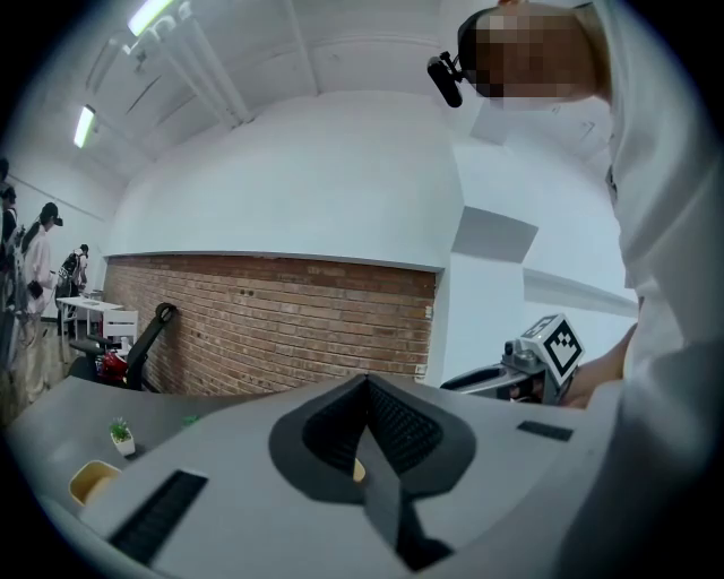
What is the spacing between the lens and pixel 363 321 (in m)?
0.88

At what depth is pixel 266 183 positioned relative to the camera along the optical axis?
2.944 ft

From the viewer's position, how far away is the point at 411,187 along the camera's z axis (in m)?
0.82

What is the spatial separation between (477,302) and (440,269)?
0.23 meters

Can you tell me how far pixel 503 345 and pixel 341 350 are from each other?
795 mm

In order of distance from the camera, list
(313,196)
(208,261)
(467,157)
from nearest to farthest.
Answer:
(467,157)
(313,196)
(208,261)

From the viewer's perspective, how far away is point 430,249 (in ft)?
2.54

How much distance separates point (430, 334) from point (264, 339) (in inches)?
36.88

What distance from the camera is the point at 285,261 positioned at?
0.96 meters

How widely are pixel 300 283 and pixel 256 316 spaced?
13.64 inches

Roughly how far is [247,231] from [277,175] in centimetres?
40.8

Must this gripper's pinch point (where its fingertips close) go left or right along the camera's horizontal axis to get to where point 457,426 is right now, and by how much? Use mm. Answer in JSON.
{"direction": "right", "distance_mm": 25}

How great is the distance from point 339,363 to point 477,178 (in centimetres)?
111.2

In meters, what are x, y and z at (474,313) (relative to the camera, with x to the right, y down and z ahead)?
(0.488, 0.100, 0.656)

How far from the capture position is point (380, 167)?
33.58 inches

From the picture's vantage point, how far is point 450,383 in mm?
212

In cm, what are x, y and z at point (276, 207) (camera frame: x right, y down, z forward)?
(-48.6, -47.8, 86.3)

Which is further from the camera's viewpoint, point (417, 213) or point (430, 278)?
point (430, 278)

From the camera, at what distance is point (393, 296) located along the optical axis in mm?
888

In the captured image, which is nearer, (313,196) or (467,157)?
(467,157)

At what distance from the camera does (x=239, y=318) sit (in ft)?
3.06

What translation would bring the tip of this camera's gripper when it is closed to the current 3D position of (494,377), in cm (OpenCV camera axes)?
(19.0, 7.5, 8.9)

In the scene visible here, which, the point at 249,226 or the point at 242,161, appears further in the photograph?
the point at 242,161

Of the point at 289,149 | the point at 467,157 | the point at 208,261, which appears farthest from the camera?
the point at 208,261

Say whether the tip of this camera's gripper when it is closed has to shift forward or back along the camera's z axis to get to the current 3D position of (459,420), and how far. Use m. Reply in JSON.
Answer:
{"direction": "back", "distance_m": 0.062}

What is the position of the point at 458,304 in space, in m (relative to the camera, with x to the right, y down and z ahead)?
(0.413, 0.060, 0.668)

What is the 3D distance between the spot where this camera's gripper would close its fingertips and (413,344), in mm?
816
